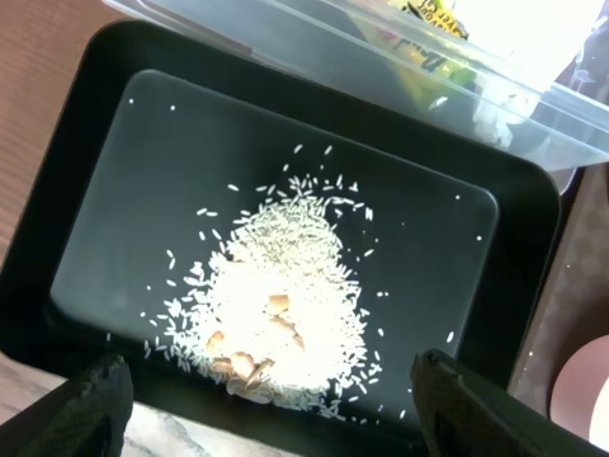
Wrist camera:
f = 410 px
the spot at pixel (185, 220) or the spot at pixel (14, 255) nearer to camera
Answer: the spot at pixel (14, 255)
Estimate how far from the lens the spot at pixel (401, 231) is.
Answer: approximately 26 cm
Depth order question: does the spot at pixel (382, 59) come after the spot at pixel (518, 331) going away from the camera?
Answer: no
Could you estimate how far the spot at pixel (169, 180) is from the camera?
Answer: approximately 24 cm
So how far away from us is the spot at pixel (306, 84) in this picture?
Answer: approximately 22 cm
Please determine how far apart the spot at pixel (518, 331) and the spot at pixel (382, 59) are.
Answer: approximately 16 cm
